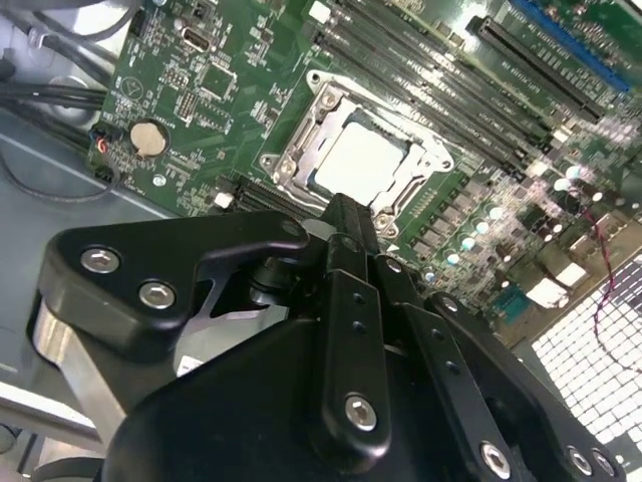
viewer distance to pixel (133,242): 79 mm
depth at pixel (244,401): 64 mm
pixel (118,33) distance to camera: 223 mm
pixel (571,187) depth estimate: 253 mm
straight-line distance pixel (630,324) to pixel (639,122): 119 mm
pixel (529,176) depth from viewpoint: 231 mm
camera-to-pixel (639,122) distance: 233 mm
